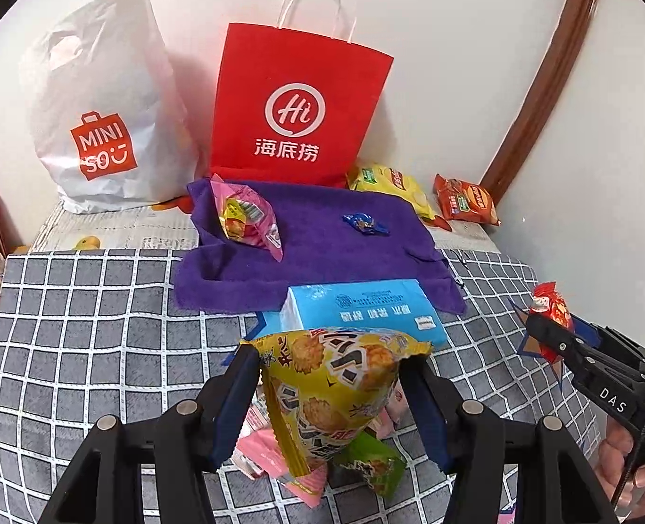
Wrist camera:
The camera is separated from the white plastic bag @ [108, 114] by 24.5 centimeters.
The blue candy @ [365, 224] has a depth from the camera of 44.4 centimeters.
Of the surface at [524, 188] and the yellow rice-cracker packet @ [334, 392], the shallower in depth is the yellow rice-cracker packet @ [334, 392].
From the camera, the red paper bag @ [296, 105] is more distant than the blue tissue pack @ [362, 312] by 9.4 centimeters.
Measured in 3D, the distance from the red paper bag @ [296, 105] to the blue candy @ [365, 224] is 20.7 centimeters.
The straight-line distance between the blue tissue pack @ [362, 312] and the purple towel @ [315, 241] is 16.7 centimeters.
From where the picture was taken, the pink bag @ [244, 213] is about 31.6 centimeters away.
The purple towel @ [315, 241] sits 40.9 centimeters from the camera.
